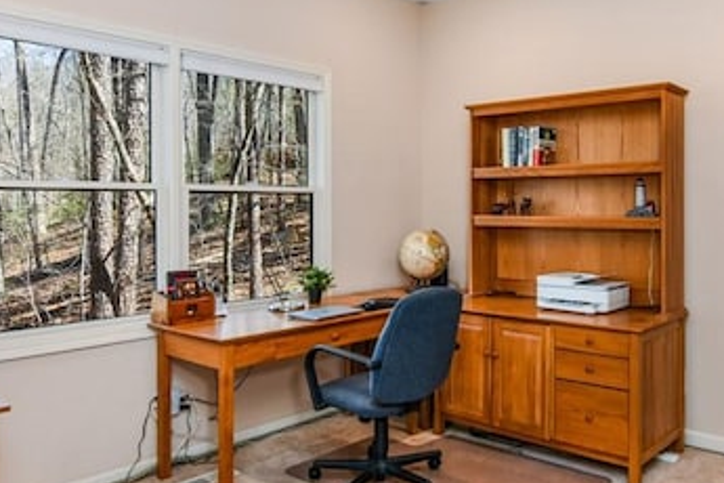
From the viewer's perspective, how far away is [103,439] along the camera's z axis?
11.4ft

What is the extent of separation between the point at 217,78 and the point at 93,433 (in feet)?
6.06

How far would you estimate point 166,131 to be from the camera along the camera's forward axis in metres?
3.64

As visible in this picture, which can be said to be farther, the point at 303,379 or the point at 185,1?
the point at 303,379

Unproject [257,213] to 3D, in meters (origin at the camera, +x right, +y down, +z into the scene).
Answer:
(-0.58, -0.17, 4.11)

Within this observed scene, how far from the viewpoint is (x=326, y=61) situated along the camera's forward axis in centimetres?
425

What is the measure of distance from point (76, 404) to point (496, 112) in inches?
103

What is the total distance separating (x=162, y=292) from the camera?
3611 millimetres

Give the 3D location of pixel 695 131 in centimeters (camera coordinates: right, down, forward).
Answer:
(178, -59, 339)

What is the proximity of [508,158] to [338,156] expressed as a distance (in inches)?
42.2

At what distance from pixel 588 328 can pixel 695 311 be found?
2.33 ft

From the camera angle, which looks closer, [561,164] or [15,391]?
[15,391]

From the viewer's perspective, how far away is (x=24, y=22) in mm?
3129

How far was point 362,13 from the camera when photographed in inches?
175

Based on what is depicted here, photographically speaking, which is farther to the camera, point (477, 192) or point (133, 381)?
point (477, 192)

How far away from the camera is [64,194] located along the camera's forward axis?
3412 mm

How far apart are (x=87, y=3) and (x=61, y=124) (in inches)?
22.3

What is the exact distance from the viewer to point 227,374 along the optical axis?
3.17 m

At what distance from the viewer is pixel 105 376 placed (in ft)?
11.4

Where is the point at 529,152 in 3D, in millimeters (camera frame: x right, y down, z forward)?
(994, -527, 3911)

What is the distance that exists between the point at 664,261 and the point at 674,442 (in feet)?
3.14
